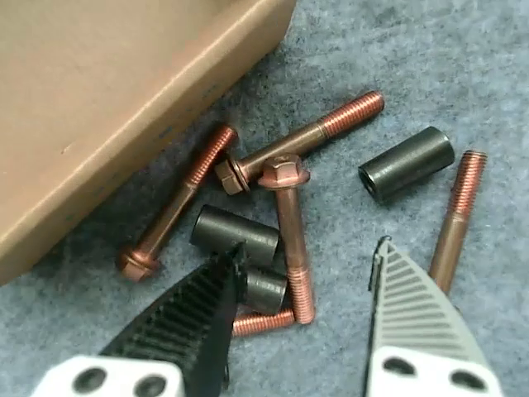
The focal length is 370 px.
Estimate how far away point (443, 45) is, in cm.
16.2
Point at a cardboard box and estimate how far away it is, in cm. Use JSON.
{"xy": [103, 78], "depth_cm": 16.2}
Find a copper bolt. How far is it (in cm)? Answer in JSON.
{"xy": [235, 174], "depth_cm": 15.6}
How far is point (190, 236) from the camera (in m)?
0.168
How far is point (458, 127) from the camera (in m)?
0.165
